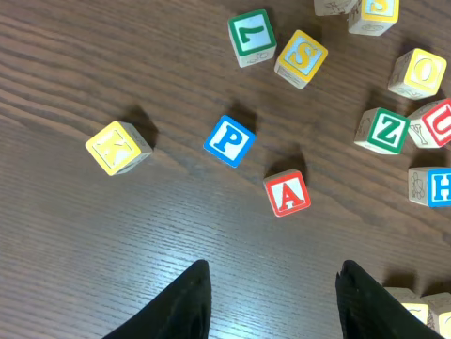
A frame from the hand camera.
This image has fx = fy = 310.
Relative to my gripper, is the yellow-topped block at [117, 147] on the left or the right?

left

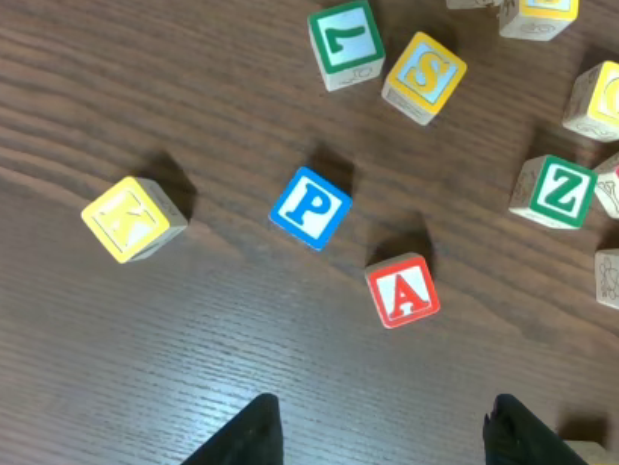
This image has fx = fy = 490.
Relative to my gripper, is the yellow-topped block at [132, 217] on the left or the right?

left

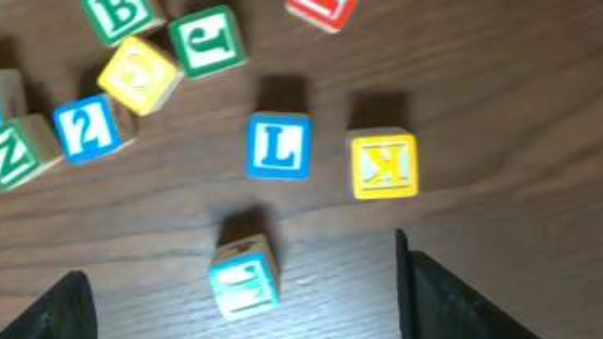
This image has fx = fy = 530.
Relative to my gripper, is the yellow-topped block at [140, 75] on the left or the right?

left

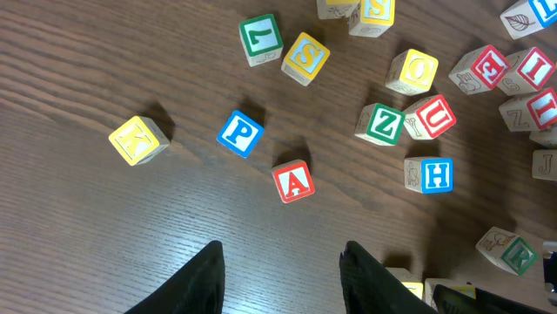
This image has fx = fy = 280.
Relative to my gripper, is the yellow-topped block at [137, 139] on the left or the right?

left

